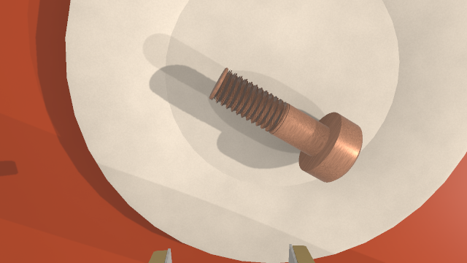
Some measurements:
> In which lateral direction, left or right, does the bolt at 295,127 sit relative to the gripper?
right
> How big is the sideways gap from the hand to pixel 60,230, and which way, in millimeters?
115 mm left
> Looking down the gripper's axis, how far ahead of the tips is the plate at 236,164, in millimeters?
around 94 mm
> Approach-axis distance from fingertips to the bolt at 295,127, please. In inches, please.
around 2.6 in
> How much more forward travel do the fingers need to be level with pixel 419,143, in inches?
around 3.5 in
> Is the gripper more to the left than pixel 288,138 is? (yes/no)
yes
